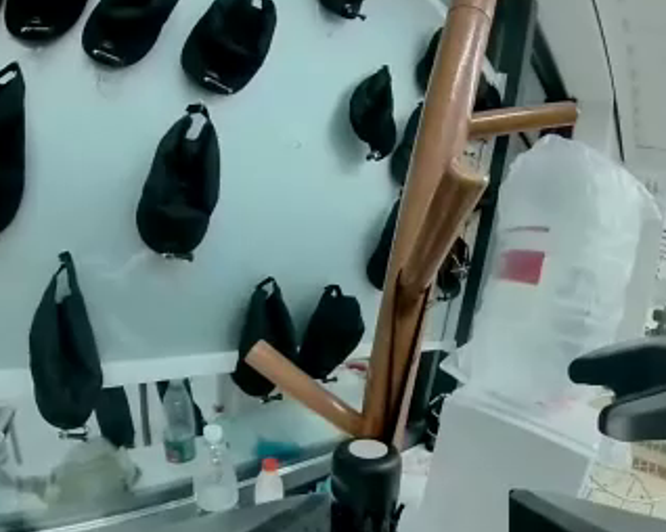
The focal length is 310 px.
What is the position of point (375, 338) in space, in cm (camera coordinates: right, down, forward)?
(2.6, 4.5, 19.5)

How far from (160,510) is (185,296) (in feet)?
1.675

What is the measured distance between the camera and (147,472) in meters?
0.728

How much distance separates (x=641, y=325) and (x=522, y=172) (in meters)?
1.626

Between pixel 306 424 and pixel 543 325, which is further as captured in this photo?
pixel 306 424

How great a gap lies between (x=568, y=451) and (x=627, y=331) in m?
1.621

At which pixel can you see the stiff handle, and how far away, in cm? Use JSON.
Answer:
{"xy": [367, 472], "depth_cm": 14.4}

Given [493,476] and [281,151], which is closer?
[493,476]

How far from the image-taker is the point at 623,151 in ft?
7.169

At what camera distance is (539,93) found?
5.679 ft

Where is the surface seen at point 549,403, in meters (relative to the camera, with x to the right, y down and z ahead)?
(0.364, 0.227, 0.417)

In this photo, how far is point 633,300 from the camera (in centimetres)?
128.7

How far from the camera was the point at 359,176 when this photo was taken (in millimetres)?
876

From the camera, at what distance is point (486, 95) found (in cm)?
110.4

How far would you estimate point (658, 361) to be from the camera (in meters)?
0.161

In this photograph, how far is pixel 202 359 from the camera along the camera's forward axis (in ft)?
2.196

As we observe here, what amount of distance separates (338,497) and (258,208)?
0.649 meters

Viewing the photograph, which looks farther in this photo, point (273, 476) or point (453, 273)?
point (453, 273)
